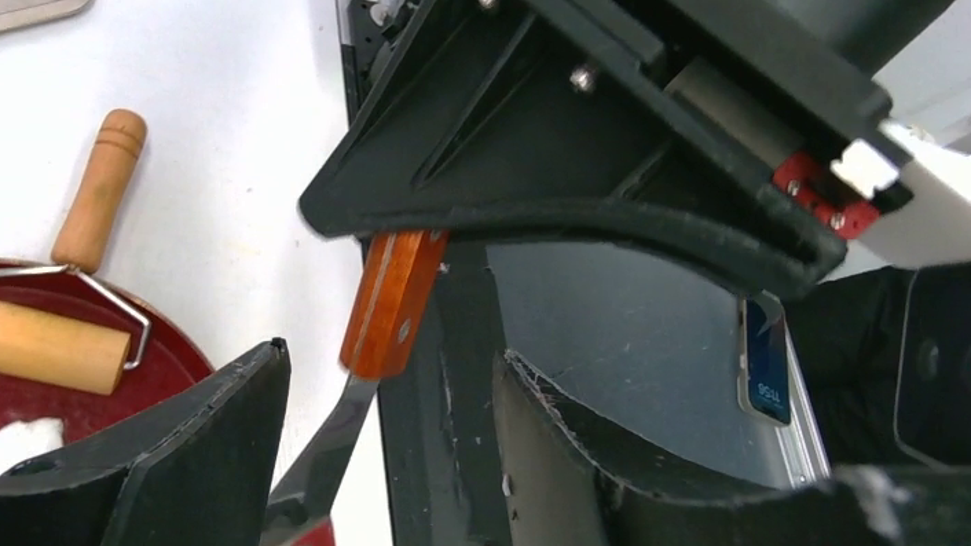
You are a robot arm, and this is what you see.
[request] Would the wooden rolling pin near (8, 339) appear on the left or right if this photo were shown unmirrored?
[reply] Left
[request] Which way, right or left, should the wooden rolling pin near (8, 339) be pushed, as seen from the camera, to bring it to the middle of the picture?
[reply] Right
